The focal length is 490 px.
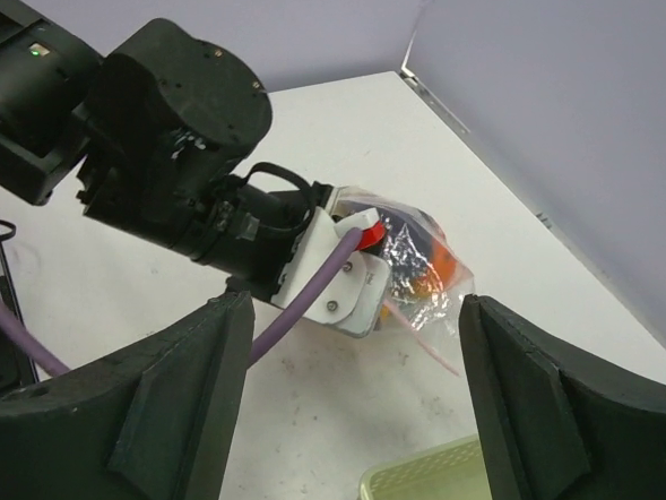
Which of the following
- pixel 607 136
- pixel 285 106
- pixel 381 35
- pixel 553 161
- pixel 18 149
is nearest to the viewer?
pixel 18 149

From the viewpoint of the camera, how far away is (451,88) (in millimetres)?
914

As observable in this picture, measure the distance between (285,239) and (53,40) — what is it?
0.513ft

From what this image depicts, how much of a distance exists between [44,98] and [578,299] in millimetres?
678

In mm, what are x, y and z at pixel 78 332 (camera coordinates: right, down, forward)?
(-268, 87, 536)

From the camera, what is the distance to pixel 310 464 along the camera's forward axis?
0.490 m

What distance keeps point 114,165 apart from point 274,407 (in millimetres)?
346

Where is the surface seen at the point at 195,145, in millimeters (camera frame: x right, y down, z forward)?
(-60, -46, 217)

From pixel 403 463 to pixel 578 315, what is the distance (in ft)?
1.262

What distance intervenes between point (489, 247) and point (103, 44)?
0.608m

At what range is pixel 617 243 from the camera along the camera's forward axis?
71.7cm

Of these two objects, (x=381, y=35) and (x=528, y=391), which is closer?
(x=528, y=391)

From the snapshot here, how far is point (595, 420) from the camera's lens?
0.064 meters

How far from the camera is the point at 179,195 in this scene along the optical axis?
9.64 inches

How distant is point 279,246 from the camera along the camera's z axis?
0.970ft

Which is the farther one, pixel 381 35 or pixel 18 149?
pixel 381 35

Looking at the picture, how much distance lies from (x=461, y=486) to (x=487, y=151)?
1.916 ft

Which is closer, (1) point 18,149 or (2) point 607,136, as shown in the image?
(1) point 18,149

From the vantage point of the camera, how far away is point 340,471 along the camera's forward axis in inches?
19.31

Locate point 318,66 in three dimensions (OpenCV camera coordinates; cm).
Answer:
(-2.5, -33.4, 88.9)

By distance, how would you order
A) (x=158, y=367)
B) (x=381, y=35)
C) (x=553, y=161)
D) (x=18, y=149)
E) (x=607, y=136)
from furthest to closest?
(x=381, y=35), (x=553, y=161), (x=607, y=136), (x=18, y=149), (x=158, y=367)

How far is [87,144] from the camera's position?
24.5cm

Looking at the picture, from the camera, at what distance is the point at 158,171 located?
23.2cm
